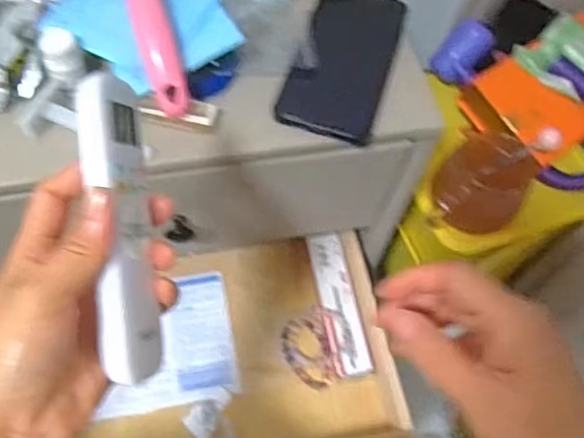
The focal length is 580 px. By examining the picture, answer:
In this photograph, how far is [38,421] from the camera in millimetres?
237

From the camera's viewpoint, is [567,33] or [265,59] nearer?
[265,59]

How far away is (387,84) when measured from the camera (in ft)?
1.63

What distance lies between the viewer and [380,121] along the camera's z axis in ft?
1.55

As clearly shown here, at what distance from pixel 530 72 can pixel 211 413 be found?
1.682 feet

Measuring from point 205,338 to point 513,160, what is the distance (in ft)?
1.25

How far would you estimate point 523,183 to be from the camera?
63.3 cm

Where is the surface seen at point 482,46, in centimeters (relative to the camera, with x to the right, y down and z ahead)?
(22.6, -20.4, 70.3)

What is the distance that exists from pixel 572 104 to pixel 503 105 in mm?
88

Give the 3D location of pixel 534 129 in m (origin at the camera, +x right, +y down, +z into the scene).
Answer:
(0.255, -0.094, 0.626)

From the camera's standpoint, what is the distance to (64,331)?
0.24 meters

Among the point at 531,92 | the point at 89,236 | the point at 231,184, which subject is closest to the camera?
the point at 89,236

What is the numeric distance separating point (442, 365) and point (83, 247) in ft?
0.55

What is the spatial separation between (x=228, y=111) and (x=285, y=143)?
2.07 inches

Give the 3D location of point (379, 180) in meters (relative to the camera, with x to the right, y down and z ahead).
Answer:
(0.086, -0.038, 0.583)

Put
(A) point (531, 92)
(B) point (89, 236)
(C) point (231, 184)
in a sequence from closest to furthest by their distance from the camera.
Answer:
(B) point (89, 236)
(C) point (231, 184)
(A) point (531, 92)

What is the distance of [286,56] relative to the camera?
18.89 inches

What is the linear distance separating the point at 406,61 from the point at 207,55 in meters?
0.17

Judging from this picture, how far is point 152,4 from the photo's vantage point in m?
0.42

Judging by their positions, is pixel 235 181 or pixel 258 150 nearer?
pixel 258 150

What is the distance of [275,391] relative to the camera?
622mm

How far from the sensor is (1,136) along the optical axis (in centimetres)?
48.0

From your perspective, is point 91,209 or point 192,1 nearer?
point 91,209
